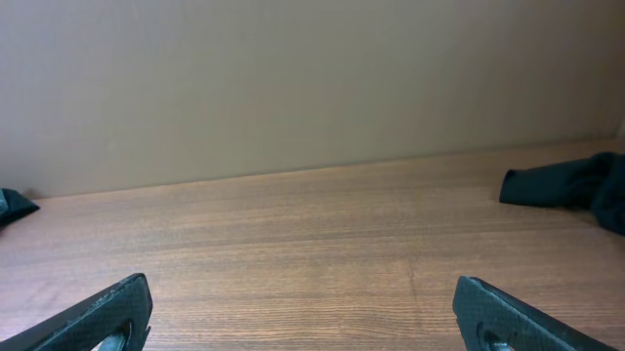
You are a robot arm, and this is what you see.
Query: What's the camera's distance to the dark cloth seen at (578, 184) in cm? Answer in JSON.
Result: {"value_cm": 39.1}
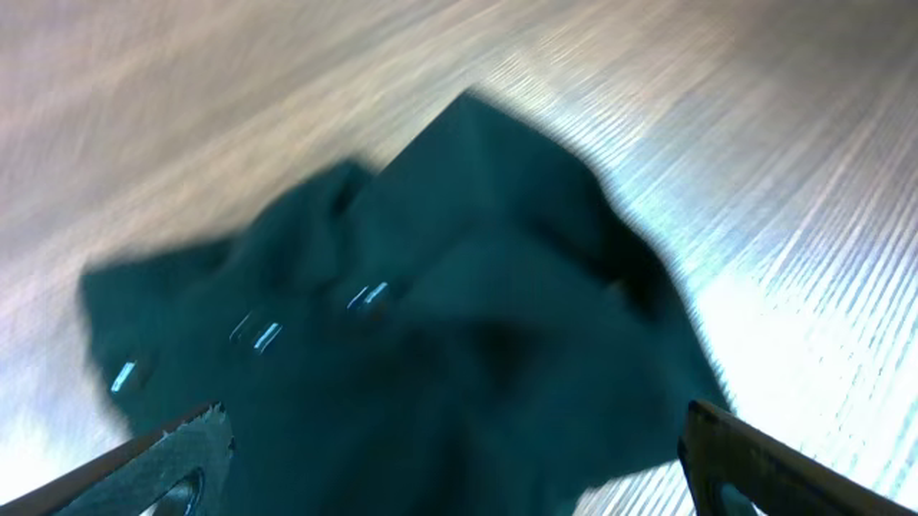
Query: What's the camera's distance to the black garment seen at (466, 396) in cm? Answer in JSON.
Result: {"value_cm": 22.3}
